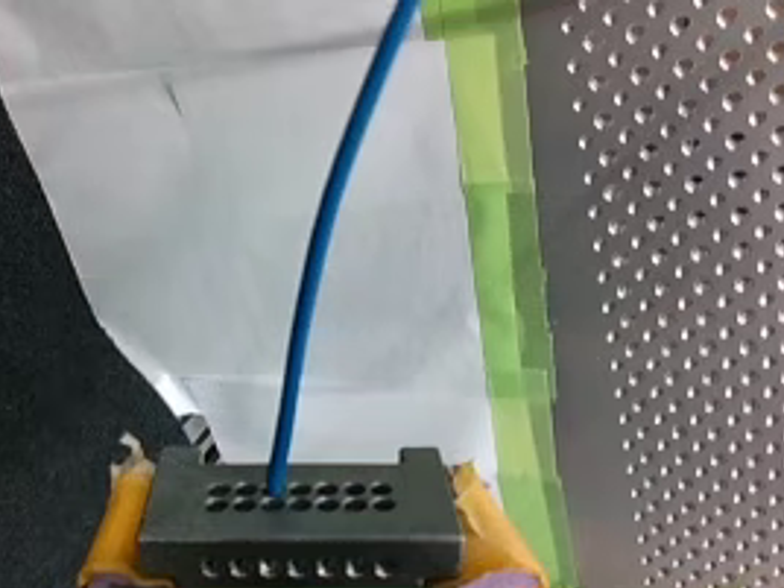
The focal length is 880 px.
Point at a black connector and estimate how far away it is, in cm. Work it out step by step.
Position in the image: (305, 513)
Edges: (144, 519), (454, 519)
Size in pixels = 454 - 144 = 310 px
Physical size: about 4.0 cm
Depth = focal length * physical size / size in pixels = 880 * 4.0 / 310 = 11.4 cm
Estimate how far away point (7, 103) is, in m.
0.633
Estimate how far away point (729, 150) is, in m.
0.438
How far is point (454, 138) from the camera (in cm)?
49.5
